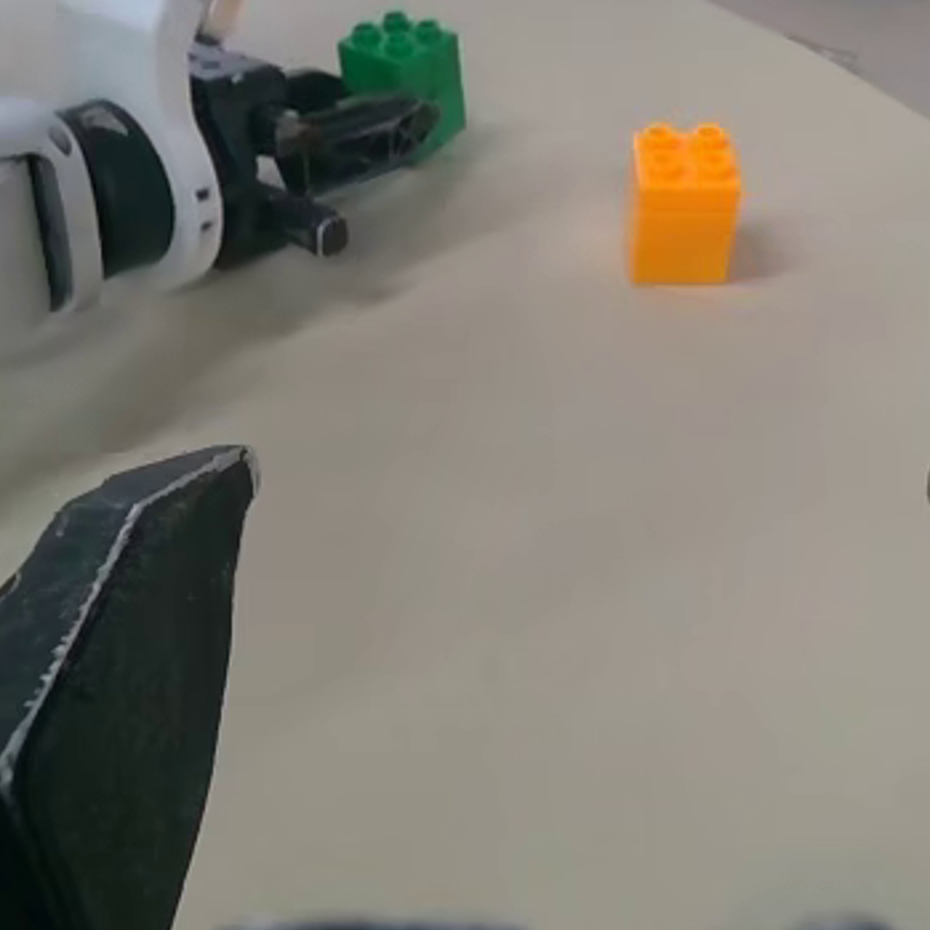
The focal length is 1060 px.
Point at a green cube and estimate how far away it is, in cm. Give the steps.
Location: (395, 54)
Edge pixels: (361, 26), (465, 114)
Size in pixels = sqrt((465 - 361)^2 + (114 - 26)^2) = 136 px
Physical size: about 5.0 cm
Distance = focal length * physical size / size in pixels = 1060 * 5.0 / 136 = 39.0 cm
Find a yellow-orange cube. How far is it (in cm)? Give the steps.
Location: (683, 169)
Edge pixels: (681, 283), (689, 134)
Size in pixels = sqrt((689 - 681)^2 + (283 - 134)^2) = 149 px
Physical size: about 4.7 cm
Distance = focal length * physical size / size in pixels = 1060 * 4.7 / 149 = 33.4 cm
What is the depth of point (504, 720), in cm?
22.4
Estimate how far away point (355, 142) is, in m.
0.331
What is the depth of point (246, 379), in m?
0.304
